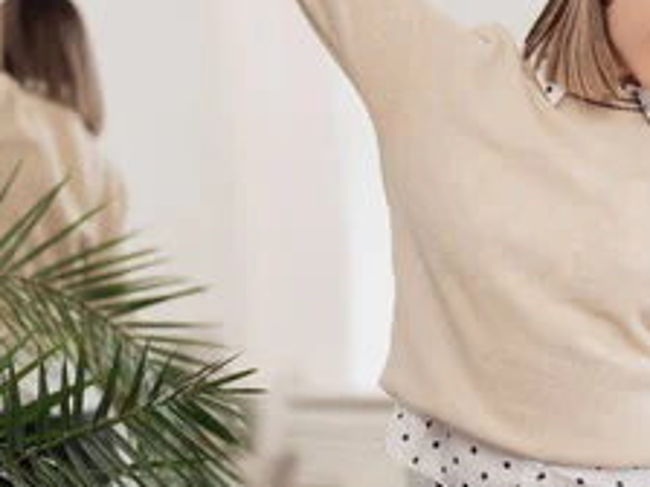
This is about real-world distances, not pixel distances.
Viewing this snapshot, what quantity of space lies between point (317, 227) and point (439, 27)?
724mm

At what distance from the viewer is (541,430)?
1929 mm

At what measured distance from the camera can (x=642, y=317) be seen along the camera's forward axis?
1970 mm

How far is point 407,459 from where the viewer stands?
2.01 metres

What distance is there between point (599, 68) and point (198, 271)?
2.57ft

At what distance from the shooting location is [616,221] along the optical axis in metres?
1.94

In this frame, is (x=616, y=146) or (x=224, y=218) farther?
(x=224, y=218)

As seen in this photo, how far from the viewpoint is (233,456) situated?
259 cm

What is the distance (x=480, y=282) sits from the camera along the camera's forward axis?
192 centimetres

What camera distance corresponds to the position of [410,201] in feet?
6.41

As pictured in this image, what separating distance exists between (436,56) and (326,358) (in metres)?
0.78

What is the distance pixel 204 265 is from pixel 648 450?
0.80m

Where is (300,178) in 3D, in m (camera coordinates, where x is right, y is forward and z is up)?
(-0.03, 2.65, 0.08)

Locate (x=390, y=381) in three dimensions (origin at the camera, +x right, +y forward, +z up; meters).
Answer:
(0.06, 2.00, -0.13)

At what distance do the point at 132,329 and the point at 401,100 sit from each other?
0.67 meters

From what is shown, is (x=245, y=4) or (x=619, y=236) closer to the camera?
(x=619, y=236)

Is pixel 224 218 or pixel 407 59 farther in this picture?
pixel 224 218

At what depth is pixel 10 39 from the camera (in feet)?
8.22

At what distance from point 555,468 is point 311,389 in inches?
29.7

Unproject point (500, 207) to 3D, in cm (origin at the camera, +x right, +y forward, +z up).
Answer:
(16, 192, 3)

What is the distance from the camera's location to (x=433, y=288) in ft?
6.43
